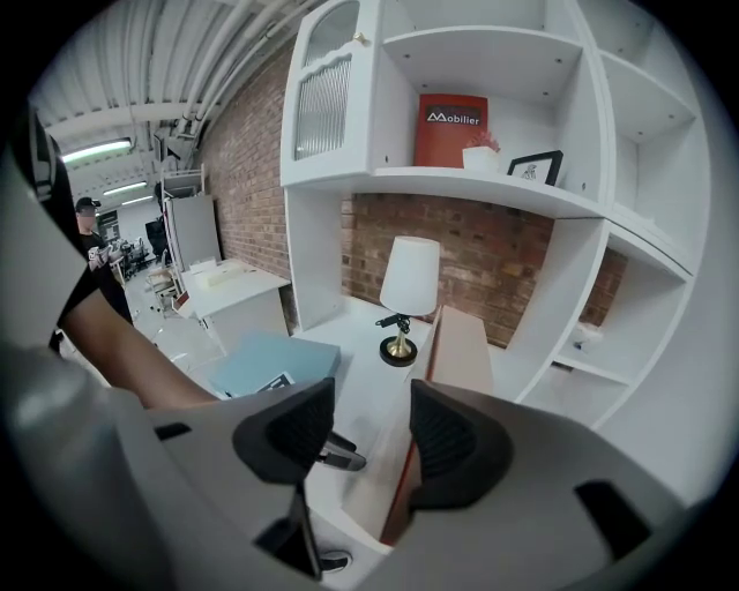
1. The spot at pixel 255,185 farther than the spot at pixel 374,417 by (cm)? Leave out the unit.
66.0
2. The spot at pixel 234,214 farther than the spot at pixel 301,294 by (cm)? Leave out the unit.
78.4
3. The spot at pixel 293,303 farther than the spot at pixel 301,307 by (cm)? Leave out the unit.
60.6
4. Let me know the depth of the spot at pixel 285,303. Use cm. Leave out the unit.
129.3
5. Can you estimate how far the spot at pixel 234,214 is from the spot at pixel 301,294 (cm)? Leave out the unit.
159.0
